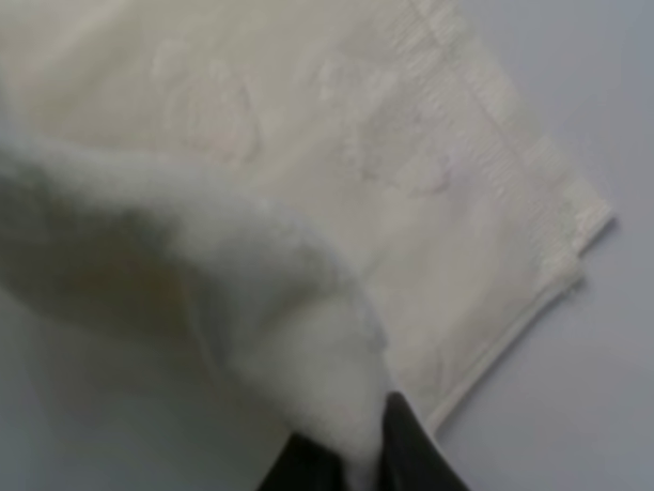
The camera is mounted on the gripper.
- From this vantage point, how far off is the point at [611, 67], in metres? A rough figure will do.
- Depth: 0.23 m.
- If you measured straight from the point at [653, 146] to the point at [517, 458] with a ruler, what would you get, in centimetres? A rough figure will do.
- Straight line: 12 cm.
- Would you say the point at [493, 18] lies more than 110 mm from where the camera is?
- yep
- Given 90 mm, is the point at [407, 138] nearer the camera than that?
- nope
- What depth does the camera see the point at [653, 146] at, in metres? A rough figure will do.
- Its depth is about 0.24 m.
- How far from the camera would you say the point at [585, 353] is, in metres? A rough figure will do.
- Maybe 0.23 m.
